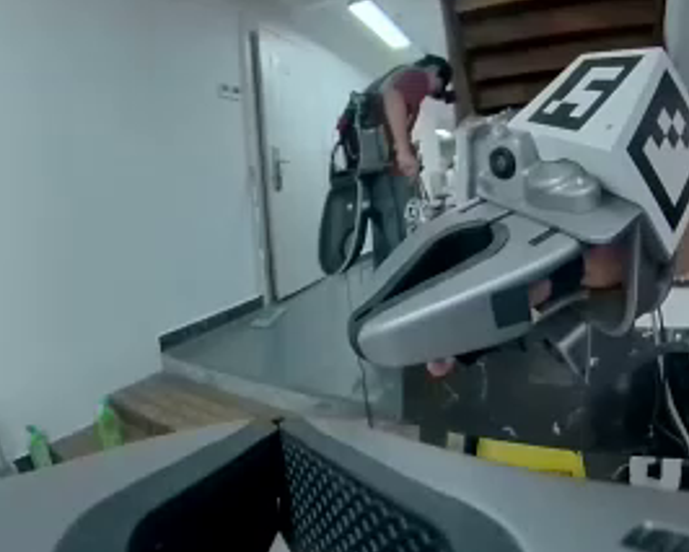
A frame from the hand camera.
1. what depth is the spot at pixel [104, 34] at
1.44 metres
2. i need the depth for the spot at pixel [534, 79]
2.31 metres
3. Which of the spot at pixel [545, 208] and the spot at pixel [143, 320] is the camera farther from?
the spot at pixel [143, 320]
